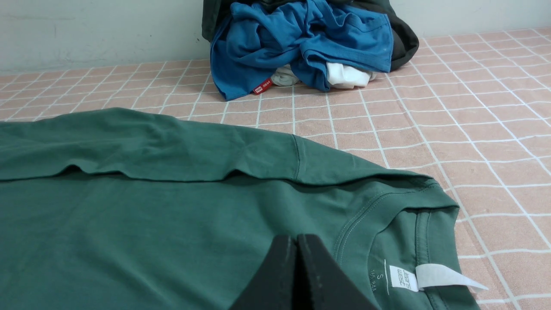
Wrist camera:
* **the surface at (329, 164) vs the surface at (156, 70) nearer camera:** surface at (329, 164)
* **the surface at (311, 55) ↔ the surface at (476, 114) distance (cm):** 22.2
* **the surface at (311, 55) distance to camera (cm):** 53.5
* **which farther the surface at (326, 215) vs the surface at (476, 114):** surface at (476, 114)
